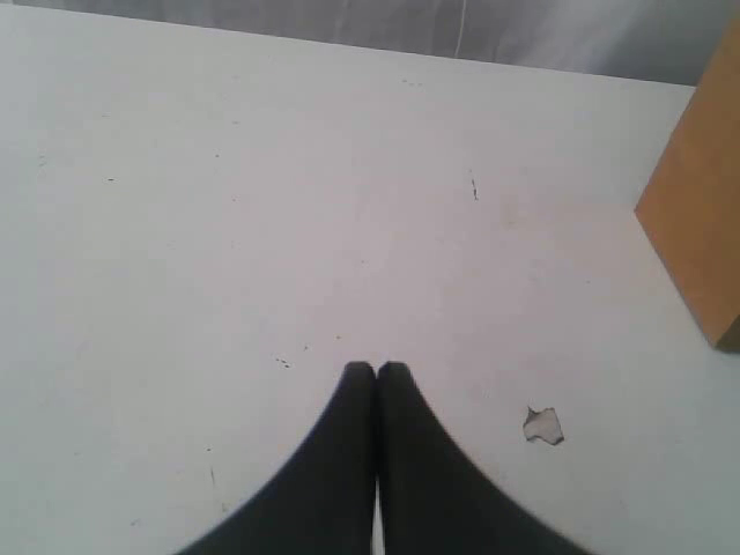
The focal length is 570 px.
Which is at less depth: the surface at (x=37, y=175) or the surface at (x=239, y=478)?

surface at (x=239, y=478)

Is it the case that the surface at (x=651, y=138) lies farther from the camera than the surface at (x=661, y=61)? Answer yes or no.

no

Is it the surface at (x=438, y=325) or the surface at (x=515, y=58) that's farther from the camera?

surface at (x=515, y=58)

